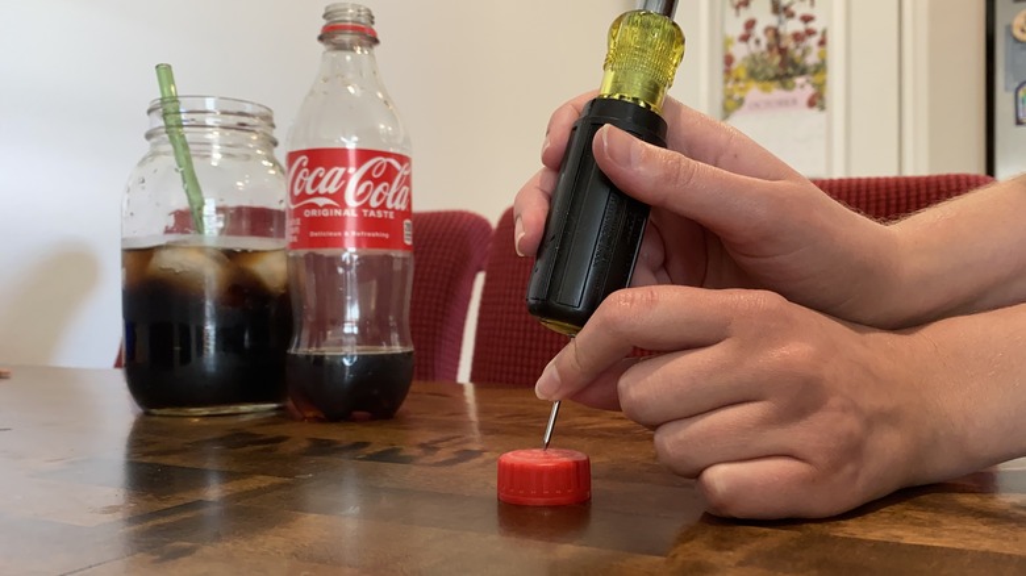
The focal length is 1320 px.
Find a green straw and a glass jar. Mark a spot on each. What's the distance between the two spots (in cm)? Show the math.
Green straw: at (180, 144), depth: about 64.9 cm
Glass jar: at (205, 264), depth: about 63.5 cm
Offset across the image: about 6.2 cm
Depth offset = 64.9 - 63.5 = 1.4 cm
Total distance = sqrt(offset across the image^2 + depth offset^2) = sqrt(6.2^2 + 1.4^2) = 6.4 cm
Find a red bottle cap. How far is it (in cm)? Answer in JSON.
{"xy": [545, 478], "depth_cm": 44.9}
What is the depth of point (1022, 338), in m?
0.48
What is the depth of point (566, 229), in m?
0.46
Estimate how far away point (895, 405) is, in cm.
45.3
